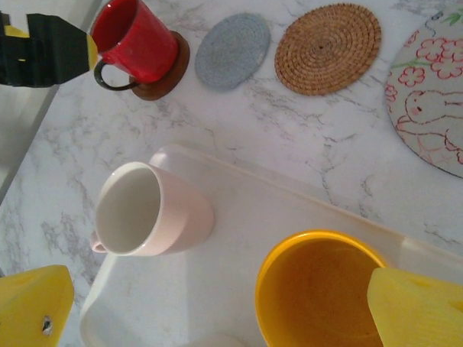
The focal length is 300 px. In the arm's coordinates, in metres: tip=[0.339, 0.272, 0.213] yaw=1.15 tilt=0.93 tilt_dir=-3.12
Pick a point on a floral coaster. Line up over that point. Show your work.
Floral coaster: at (432, 87)
Spot straight below the gripper: (335, 284)
Offset right in the image ≈ 0.100 m
Offset up in the image ≈ 0.156 m
Image right, in the arm's axes = (cos(yaw), sin(yaw)) = (cos(1.15), sin(1.15)) = (0.408, 0.913)
Image up, in the arm's axes = (-sin(yaw), cos(yaw)) = (-0.913, 0.408)
Move = offset right × image right + offset up × image up = 0.100 × (0.408, 0.913) + 0.156 × (-0.913, 0.408) = (-0.102, 0.155) m
Target = tip + move = (0.339, 0.272) + (-0.102, 0.155) = (0.237, 0.427) m
Length of the move = √((-0.102)² + 0.155²) = 0.186 m
Lined up already (within 0.02 m)? 0.186 ≥ 0.02, so no
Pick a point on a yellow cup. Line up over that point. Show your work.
Yellow cup: at (318, 293)
Spot straight below the gripper: (335, 284)
Offset right in the image ≈ -0.014 m
Offset up in the image ≈ -0.007 m
Image right, in the arm's axes = (cos(yaw), sin(yaw)) = (cos(1.15), sin(1.15)) = (0.408, 0.913)
Image up, in the arm's axes = (-sin(yaw), cos(yaw)) = (-0.913, 0.408)
Move = offset right × image right + offset up × image up = -0.014 × (0.408, 0.913) + (-0.007) × (-0.913, 0.408) = (0.001, -0.016) m
Target = tip + move = (0.339, 0.272) + (0.001, -0.016) = (0.340, 0.256) m
Length of the move = √(0.001² + (-0.016)²) = 0.016 m
Lined up already (within 0.02 m)? 0.016 < 0.02, so yes
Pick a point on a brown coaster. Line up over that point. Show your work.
Brown coaster: at (166, 80)
Spot straight below the gripper: (335, 284)
Offset right in the image ≈ -0.190 m
Offset up in the image ≈ 0.266 m
Image right, in the arm's axes = (cos(yaw), sin(yaw)) = (cos(1.15), sin(1.15)) = (0.408, 0.913)
Image up, in the arm's axes = (-sin(yaw), cos(yaw)) = (-0.913, 0.408)
Move = offset right × image right + offset up × image up = -0.190 × (0.408, 0.913) + 0.266 × (-0.913, 0.408) = (-0.320, -0.065) m
Target = tip + move = (0.339, 0.272) + (-0.320, -0.065) = (0.019, 0.207) m
Length of the move = √((-0.320)² + (-0.065)²) = 0.327 m
Lined up already (within 0.02 m)? 0.327 ≥ 0.02, so no
